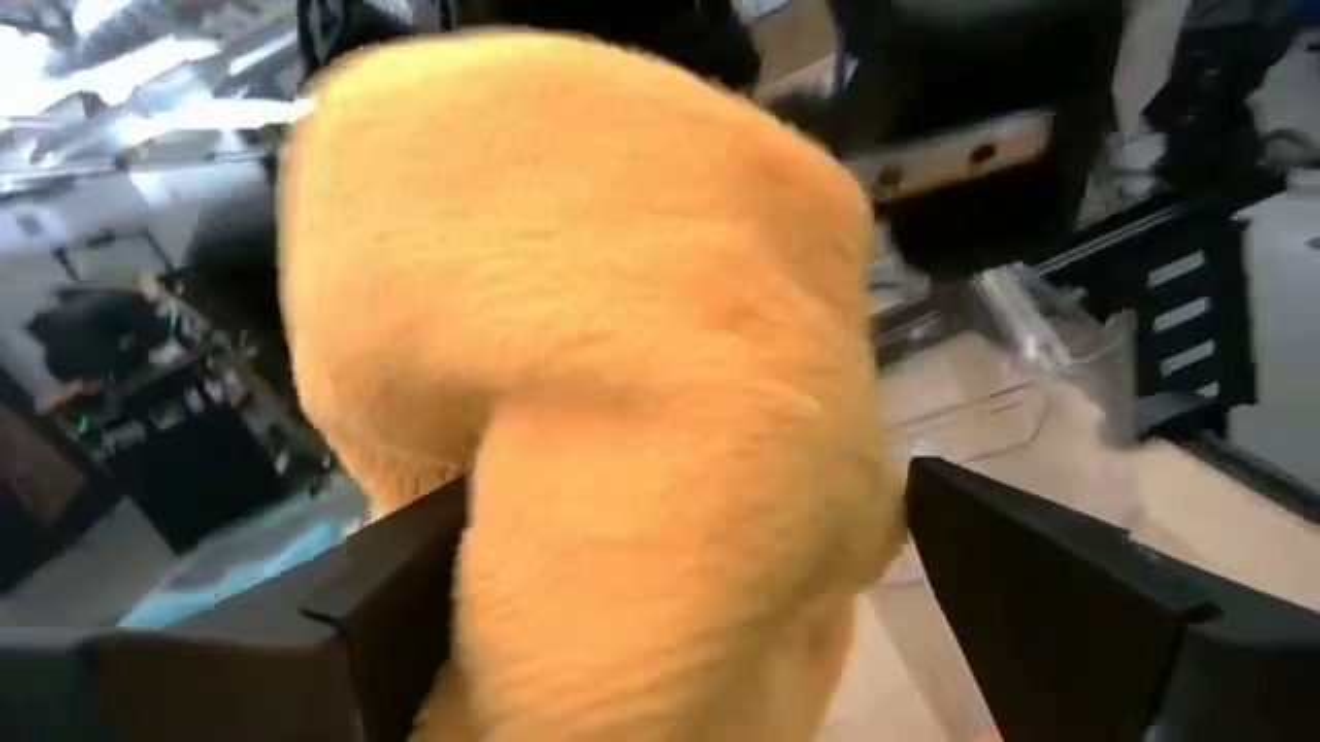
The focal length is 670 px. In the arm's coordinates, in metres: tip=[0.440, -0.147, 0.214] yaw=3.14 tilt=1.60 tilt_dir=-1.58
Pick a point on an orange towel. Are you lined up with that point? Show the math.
Orange towel: pixel (599, 372)
Going straight down, the gripper lands: below the picture
Error right in the picture ≈ -0.004 m
Error up in the picture ≈ -0.025 m, ignoring height (the point only appears above the landing spot because of the viewpoint)
Picture right, in the arm's axes = (cos(yaw), sin(yaw)) = (cos(3.14), sin(3.14)) = (-1.000, 0.002)
Picture up, in the arm's axes = (-sin(yaw), cos(yaw)) = (-0.002, -1.000)
Move = error right × picture right + error up × picture up = -0.004 × (-1.000, 0.002) + (-0.025) × (-0.002, -1.000) = (0.004, 0.025) m
Goal = tip + move = (0.440, -0.147) + (0.004, 0.025) = (0.444, -0.122) m
Length of the move = √(0.004² + 0.025²) = 0.025 m
Lined up (within 0.02 m)? 0.025 ≥ 0.02, so no
